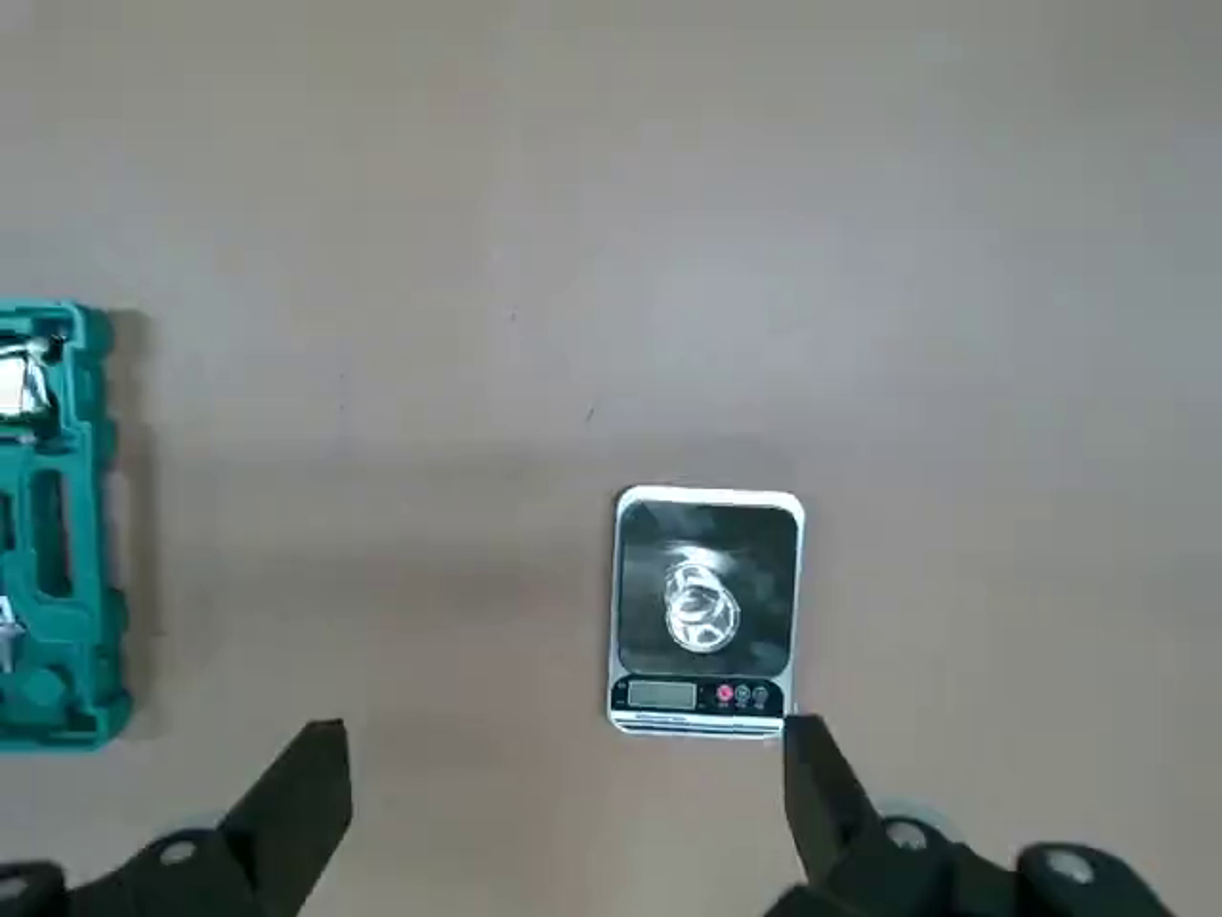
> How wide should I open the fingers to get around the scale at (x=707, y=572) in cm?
About 14.5 cm.
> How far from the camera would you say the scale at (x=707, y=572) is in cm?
About 57.6 cm.
